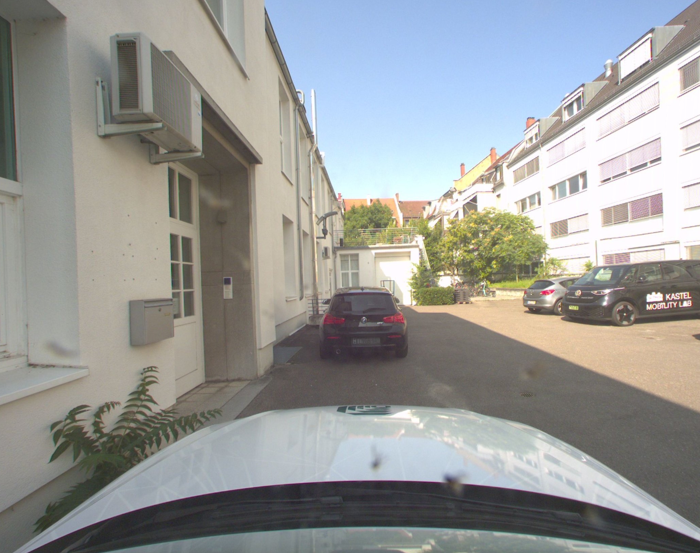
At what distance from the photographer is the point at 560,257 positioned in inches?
979

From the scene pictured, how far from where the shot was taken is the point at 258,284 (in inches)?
213

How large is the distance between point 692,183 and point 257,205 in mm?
22089

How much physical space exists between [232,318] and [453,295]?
55.9 ft

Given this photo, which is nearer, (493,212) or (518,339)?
(518,339)

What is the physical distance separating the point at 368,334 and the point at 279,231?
4273mm

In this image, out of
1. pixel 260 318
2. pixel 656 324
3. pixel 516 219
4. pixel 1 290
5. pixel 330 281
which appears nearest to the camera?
pixel 1 290

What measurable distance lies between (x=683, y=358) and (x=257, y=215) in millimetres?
7746

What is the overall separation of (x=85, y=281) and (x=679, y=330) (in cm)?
1216

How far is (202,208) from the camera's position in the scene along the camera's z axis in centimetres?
525

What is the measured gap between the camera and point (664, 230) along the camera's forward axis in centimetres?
1776

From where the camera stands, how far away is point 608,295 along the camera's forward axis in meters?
9.46

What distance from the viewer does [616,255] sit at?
21015mm

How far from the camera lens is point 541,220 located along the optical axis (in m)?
28.4

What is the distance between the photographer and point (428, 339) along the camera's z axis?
8340 millimetres

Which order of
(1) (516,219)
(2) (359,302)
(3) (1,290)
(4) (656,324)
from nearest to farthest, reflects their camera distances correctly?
(3) (1,290) < (2) (359,302) < (4) (656,324) < (1) (516,219)

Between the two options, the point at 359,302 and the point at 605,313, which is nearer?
the point at 359,302

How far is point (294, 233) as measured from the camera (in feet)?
35.1

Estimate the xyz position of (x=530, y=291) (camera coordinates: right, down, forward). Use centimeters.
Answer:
(743, 59, 1331)

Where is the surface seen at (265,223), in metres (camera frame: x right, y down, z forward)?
(-1.48, -0.91, 5.81)

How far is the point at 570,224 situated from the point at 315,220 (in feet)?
69.3

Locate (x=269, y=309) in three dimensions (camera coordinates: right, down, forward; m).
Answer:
(-1.42, 0.58, 5.82)

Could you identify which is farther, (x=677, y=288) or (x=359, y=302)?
(x=677, y=288)
